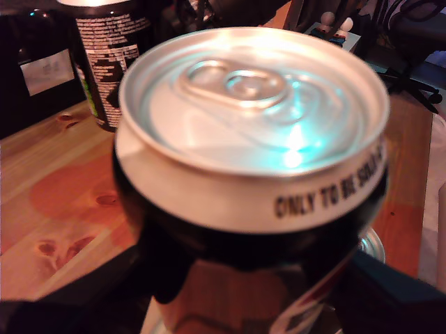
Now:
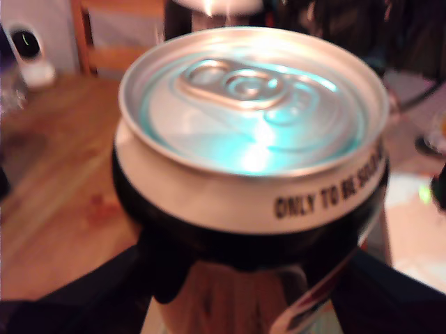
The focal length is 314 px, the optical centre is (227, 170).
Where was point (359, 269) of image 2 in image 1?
on the gripper
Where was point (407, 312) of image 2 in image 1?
on the gripper
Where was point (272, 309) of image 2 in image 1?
on the gripper
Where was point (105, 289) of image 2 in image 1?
on the gripper
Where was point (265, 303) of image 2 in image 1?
on the gripper
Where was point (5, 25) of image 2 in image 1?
out of view
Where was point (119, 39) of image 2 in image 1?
out of view
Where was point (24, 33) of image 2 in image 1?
out of view
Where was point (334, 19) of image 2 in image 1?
out of view
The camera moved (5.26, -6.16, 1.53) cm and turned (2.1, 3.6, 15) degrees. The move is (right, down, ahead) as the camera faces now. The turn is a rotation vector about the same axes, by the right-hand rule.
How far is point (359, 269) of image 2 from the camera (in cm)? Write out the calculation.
Same point in image 1: it moves with the camera, so can't triangulate
Estimated depth ≈ 9.4 cm
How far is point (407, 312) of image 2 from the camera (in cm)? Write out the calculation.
Same point in image 1: it moves with the camera, so can't triangulate
Estimated depth ≈ 7.3 cm
